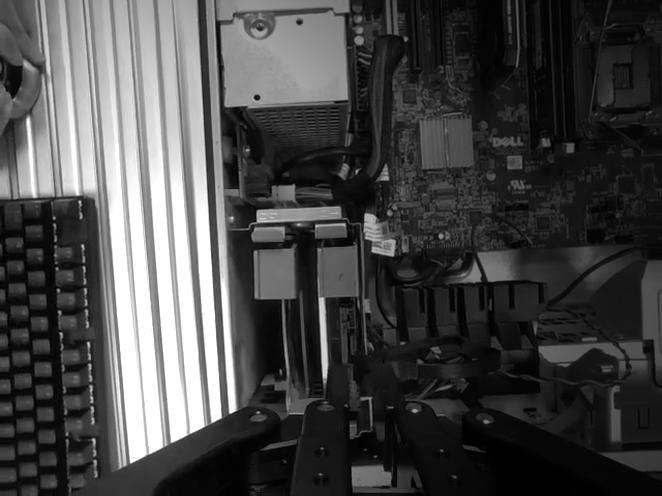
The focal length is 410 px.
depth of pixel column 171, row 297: 379 millimeters
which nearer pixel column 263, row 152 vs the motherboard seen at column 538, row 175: pixel column 263, row 152
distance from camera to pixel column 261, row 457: 96 millimeters
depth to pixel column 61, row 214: 344 millimeters
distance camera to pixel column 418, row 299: 277 millimeters
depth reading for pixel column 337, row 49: 201 millimeters
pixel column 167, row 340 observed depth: 380 millimeters
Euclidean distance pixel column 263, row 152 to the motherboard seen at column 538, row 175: 242 millimeters
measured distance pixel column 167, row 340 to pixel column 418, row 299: 242 millimeters
